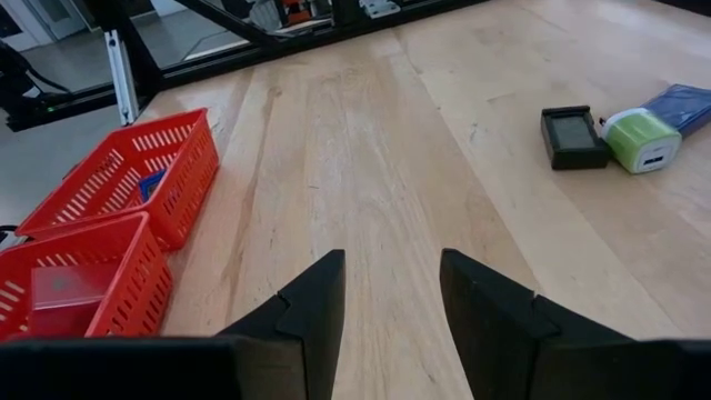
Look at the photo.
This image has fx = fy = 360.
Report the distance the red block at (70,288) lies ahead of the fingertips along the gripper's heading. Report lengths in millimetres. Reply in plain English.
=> Along the tool axis, the red block at (70,288) sits beyond the tool tip by 85 millimetres.
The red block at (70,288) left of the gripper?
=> Yes.
